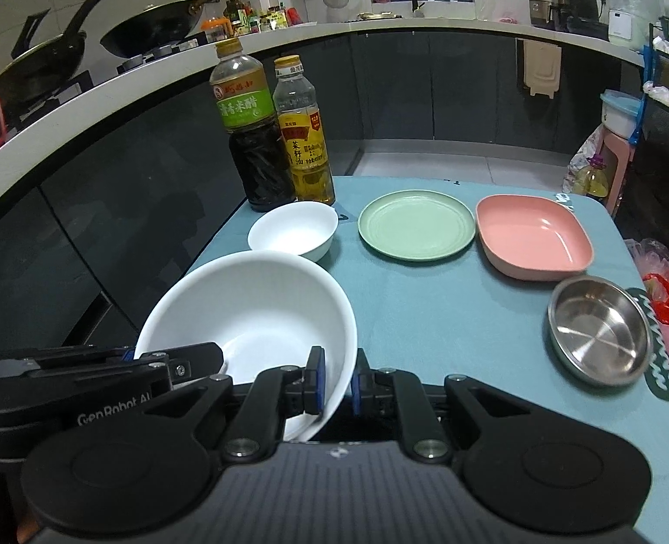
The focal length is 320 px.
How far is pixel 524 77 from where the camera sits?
111.4 centimetres

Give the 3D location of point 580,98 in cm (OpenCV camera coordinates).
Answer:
(126.3, -89.8, 111.1)

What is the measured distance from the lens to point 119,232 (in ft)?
1.36

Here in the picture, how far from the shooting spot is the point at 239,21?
1060 mm

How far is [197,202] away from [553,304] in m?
0.60

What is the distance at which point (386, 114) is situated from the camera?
161.1 centimetres

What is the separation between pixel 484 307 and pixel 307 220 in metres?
0.24

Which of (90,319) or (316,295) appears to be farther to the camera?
(90,319)

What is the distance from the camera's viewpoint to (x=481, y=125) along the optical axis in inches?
58.20

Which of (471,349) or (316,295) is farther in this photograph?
(471,349)

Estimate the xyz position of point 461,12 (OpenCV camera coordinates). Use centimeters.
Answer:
(78.9, -162.3, 140.9)

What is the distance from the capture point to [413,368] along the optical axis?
0.871 feet

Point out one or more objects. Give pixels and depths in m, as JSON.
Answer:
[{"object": "vinegar bottle", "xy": [251, 132], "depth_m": 0.409}, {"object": "small white bowl", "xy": [294, 232], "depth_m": 0.407}, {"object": "green plate", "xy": [416, 225], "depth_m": 0.403}, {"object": "pink dish", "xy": [533, 240], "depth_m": 0.347}, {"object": "steel bowl", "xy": [600, 333], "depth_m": 0.240}]

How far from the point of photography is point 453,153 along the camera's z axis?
1.65 m

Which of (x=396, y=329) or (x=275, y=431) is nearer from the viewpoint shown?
(x=275, y=431)

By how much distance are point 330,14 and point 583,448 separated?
2344 mm

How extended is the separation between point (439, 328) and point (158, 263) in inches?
18.27

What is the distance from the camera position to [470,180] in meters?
1.46
